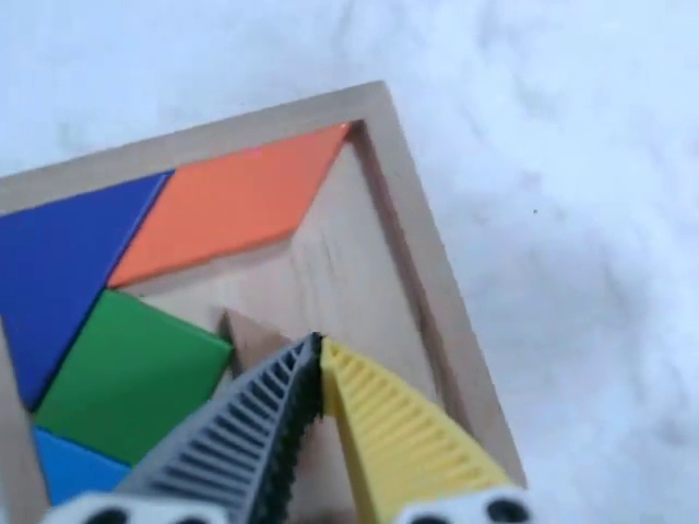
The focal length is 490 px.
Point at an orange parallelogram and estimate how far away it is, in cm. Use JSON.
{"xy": [241, 201], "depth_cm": 13.3}
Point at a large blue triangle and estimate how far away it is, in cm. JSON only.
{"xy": [76, 469], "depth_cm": 12.0}
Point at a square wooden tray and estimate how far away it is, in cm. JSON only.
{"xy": [363, 275], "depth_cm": 14.2}
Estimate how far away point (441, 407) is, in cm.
14.0
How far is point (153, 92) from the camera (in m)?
0.142
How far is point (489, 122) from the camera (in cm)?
15.3
